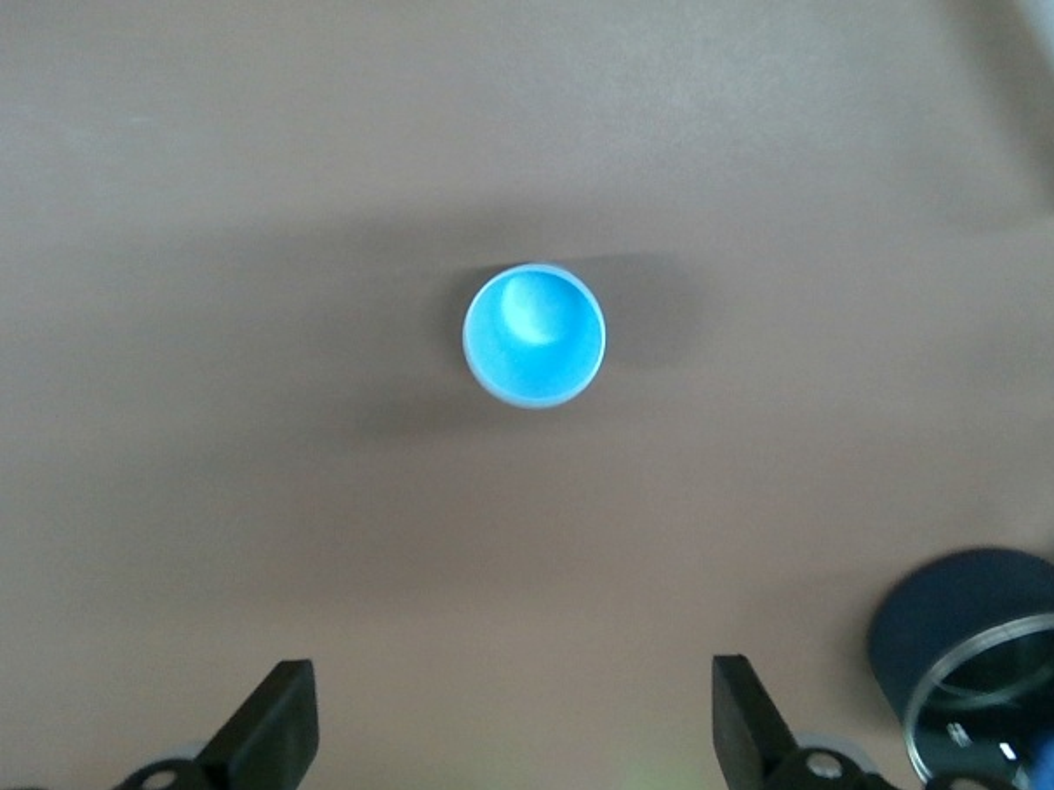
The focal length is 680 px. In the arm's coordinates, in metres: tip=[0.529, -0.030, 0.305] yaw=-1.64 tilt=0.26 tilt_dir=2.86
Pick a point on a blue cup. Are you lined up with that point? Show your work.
Blue cup: pixel (534, 329)
Where the gripper would land: (564, 353)
Offset right in the picture: about -0.020 m
Offset up in the picture: about 0.011 m
Picture right, in the arm's axes = (cos(yaw), sin(yaw)) = (cos(-1.64), sin(-1.64)) = (-0.069, -0.998)
Picture up, in the arm's axes = (-sin(yaw), cos(yaw)) = (0.998, -0.069)
Move = offset right * picture right + offset up * picture up = -0.020 * (-0.069, -0.998) + 0.011 * (0.998, -0.069) = (0.012, 0.019) m
Target = tip + move = (0.529, -0.030) + (0.012, 0.019) = (0.541, -0.011) m
Distance to move = sqrt(0.012^2 + 0.019^2) = 0.022 m
Lined up (within 0.02 m)? 0.022 >= 0.02, so no
